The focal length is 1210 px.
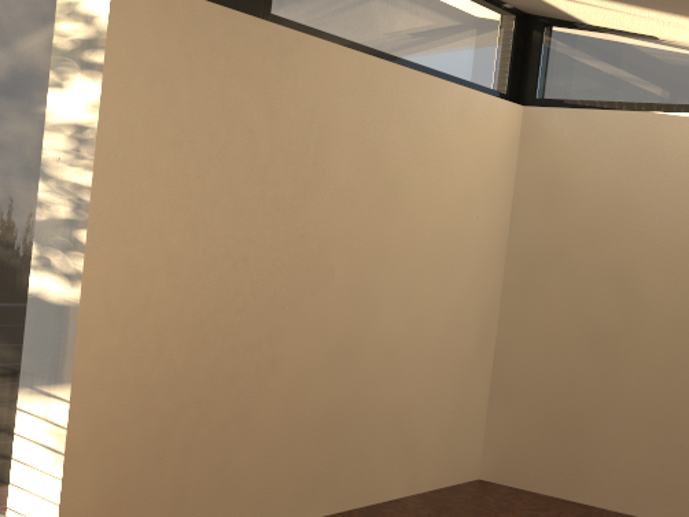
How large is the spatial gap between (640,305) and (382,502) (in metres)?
1.60

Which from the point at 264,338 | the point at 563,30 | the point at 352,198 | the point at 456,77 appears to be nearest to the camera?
the point at 264,338

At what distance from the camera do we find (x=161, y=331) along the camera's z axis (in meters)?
4.23

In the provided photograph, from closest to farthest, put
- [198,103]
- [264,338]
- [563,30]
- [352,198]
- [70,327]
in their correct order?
[70,327] → [198,103] → [264,338] → [352,198] → [563,30]

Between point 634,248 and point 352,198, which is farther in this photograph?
point 634,248

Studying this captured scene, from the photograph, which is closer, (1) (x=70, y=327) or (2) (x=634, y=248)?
(1) (x=70, y=327)

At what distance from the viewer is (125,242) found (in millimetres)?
4040

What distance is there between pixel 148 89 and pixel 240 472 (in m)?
1.55

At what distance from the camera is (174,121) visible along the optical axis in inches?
164

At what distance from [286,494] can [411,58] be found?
2.05 meters

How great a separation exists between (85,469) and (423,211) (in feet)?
7.29

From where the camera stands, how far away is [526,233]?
6.29 meters

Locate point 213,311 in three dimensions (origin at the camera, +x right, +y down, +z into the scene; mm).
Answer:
(-481, 197, 4450)

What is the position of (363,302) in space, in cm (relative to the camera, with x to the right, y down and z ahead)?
(8, 19, 527)

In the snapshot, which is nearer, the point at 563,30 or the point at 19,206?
the point at 19,206

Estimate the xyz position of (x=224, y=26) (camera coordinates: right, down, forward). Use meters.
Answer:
(-0.43, -0.82, 4.34)

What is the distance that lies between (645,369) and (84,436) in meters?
3.02

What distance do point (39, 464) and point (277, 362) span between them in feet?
3.95

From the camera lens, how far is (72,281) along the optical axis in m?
3.91

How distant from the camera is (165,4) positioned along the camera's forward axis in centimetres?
408

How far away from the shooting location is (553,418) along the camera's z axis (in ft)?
20.2

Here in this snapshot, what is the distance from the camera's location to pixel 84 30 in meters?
3.84

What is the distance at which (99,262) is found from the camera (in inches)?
156
